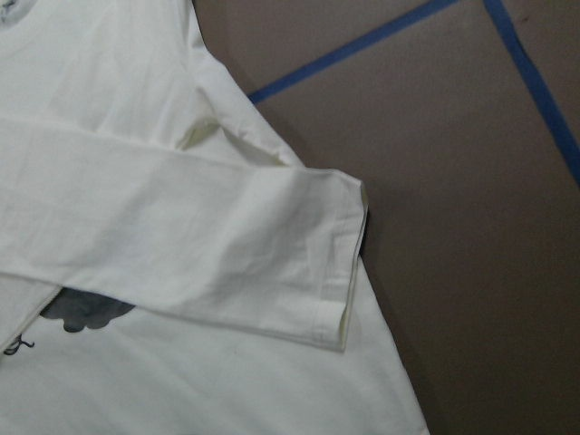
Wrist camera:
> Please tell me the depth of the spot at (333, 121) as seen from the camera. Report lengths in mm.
299
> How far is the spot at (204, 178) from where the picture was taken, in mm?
327
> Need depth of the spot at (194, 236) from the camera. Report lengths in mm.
324
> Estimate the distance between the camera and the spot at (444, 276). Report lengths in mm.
263
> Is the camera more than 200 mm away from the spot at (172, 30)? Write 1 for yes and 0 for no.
1
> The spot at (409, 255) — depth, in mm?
272
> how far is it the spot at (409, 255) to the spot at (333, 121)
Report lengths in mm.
107
